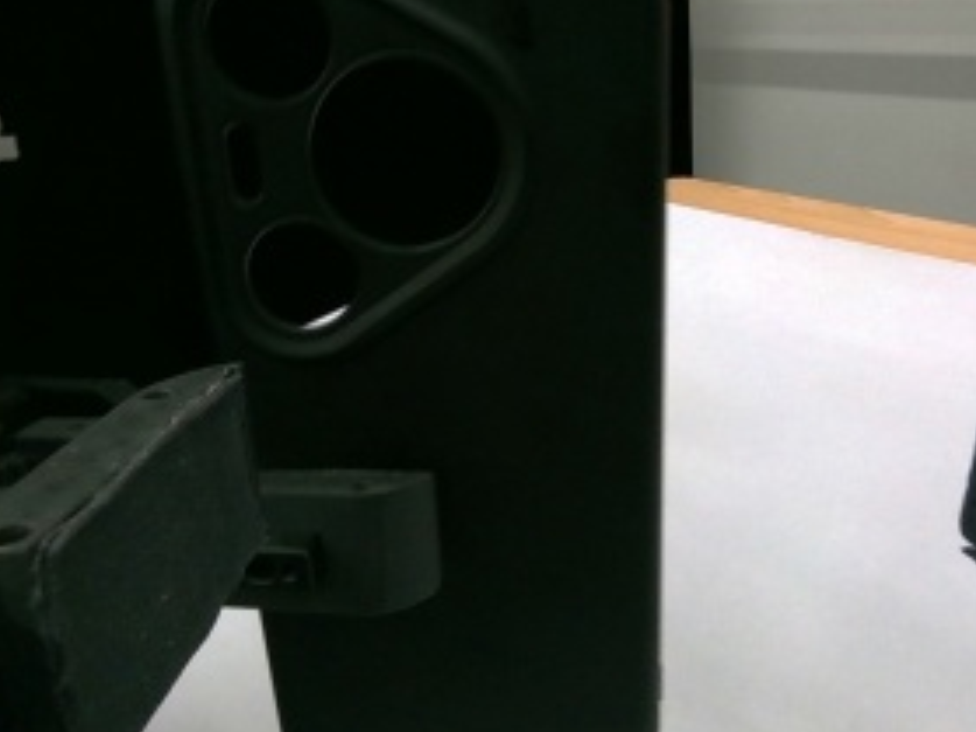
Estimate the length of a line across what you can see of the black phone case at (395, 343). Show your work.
Physical size ~ 6.1 cm
Endpoints: (218, 343), (659, 343)
Size in the image = 659 - 218 = 441 px
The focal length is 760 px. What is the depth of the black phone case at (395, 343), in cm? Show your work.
Depth = focal length * physical size / size in the image = 760 * 6.1 / 441 = 10.5 cm
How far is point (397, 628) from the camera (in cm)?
12.4
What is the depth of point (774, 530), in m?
0.285
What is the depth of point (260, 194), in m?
0.098
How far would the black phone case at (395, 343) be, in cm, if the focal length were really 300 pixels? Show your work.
Depth = focal length * physical size / size in the image = 300 * 6.1 / 441 = 4.1 cm
